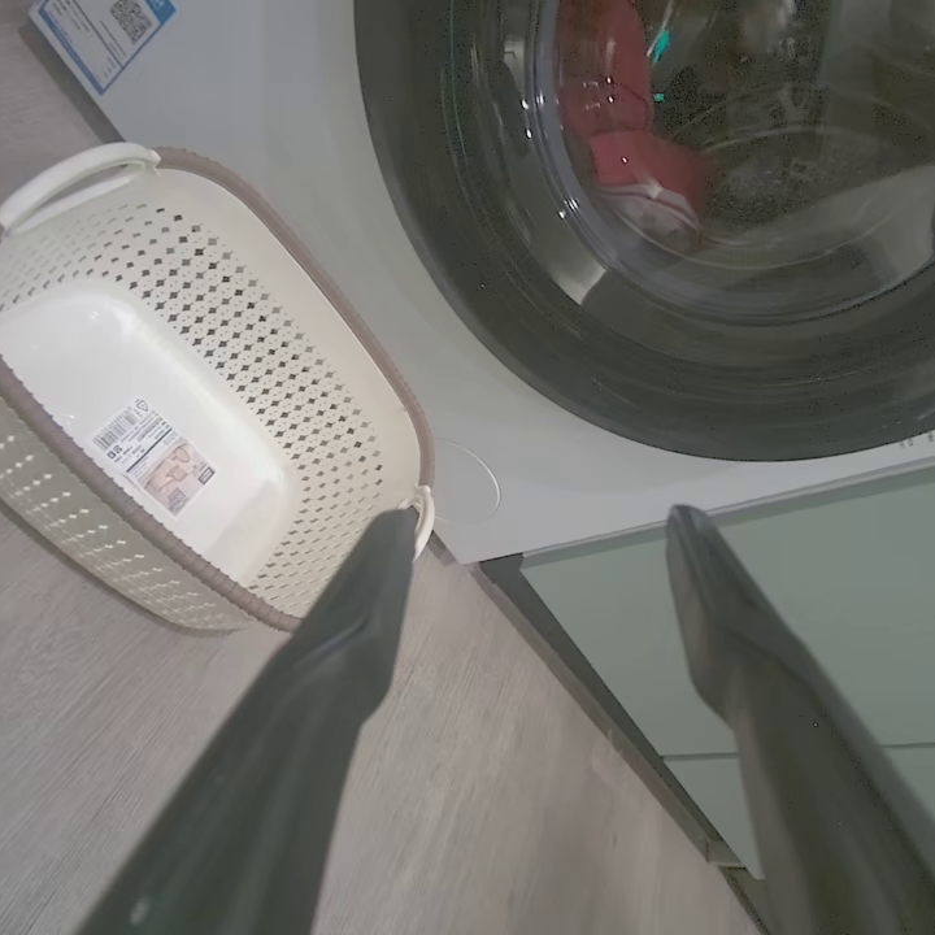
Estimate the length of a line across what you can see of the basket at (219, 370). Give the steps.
Physical span ≈ 26.5 cm
Edge pixels: (33, 526), (328, 281)
Apparent span = √((328 - 33)² + (526 - 281)²) = 383 px
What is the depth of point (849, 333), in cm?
44.8
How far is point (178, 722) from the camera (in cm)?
47.7
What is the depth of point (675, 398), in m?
0.50
